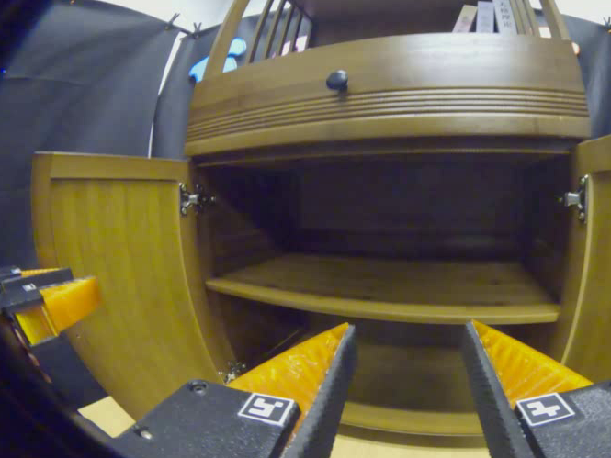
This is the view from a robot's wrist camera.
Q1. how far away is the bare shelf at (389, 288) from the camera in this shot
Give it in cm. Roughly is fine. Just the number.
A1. 41

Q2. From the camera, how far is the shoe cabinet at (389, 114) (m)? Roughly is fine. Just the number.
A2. 0.28

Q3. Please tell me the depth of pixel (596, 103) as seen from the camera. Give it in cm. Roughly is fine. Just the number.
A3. 51

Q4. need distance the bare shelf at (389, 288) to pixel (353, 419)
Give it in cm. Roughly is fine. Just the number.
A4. 33

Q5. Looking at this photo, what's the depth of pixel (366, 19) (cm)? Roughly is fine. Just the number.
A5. 64

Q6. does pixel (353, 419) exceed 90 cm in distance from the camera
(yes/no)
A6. No

